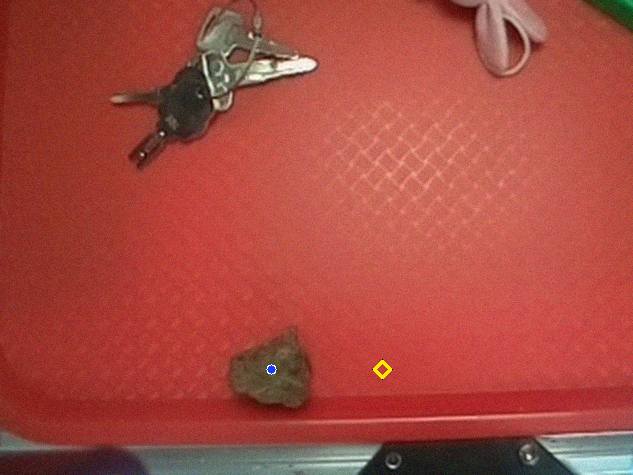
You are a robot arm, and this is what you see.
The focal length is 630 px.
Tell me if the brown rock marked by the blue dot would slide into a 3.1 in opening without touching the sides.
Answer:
Yes.
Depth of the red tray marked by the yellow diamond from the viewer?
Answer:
Approx. 11.7 in.
